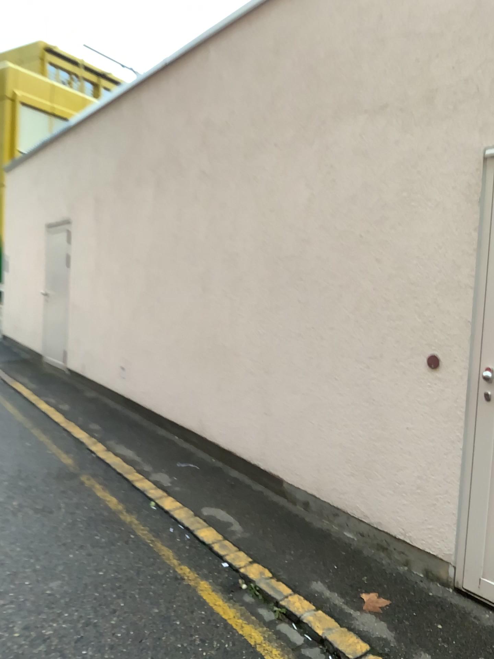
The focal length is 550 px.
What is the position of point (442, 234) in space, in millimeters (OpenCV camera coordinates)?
(972, -435, 2730)

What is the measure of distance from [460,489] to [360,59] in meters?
2.43

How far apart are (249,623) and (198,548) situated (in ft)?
2.19

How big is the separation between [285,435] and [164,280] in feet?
6.48

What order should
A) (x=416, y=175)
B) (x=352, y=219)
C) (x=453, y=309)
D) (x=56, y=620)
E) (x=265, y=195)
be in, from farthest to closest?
(x=265, y=195)
(x=352, y=219)
(x=416, y=175)
(x=453, y=309)
(x=56, y=620)

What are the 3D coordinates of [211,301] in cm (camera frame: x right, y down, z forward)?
(-28, -17, 443)

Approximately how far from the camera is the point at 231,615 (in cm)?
248

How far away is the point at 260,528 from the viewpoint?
3.26 m

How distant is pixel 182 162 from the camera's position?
479 centimetres

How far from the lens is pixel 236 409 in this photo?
4172 mm

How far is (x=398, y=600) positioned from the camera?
2590 mm

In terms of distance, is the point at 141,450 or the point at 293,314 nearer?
the point at 293,314

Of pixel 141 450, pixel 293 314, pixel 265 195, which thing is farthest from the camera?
pixel 141 450

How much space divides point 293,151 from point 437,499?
2.30m

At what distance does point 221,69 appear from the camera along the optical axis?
4402 mm

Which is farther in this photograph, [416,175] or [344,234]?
[344,234]

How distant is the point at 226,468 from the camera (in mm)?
4234

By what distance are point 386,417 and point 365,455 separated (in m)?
0.28

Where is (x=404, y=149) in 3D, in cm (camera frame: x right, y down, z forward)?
(84, -92, 294)

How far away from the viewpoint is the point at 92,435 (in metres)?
4.94

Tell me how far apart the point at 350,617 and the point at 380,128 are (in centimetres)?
249

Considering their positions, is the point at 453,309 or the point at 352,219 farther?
the point at 352,219

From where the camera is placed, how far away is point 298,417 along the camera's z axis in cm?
360
